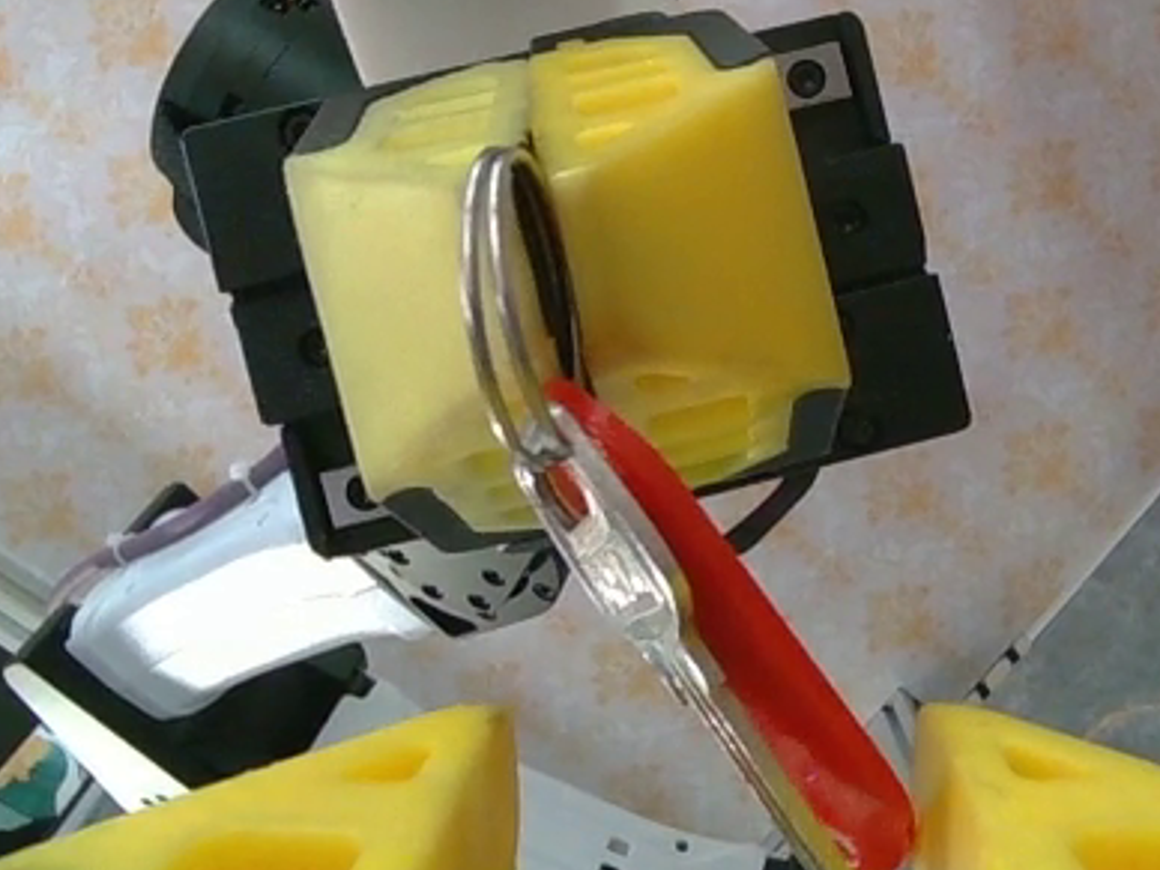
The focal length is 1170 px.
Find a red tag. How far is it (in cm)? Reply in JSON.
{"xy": [835, 763], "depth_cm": 8.6}
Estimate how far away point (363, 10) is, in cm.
17.6
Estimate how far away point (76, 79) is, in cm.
69.5
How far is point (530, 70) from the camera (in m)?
0.141
